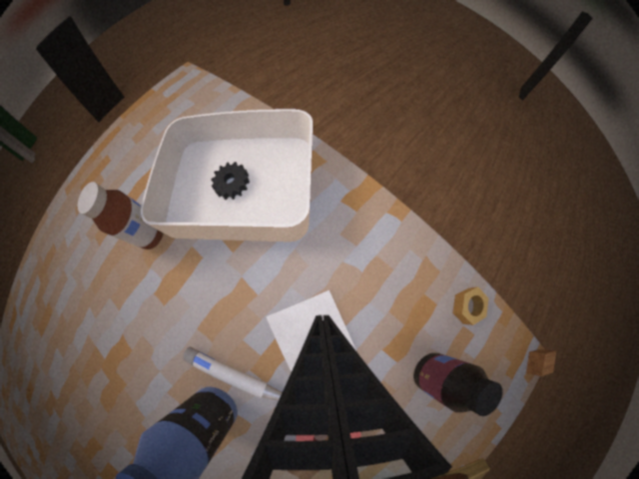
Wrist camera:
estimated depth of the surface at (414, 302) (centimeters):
24
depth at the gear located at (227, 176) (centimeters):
26
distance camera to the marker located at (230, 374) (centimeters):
20
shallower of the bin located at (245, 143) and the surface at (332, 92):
bin located at (245, 143)
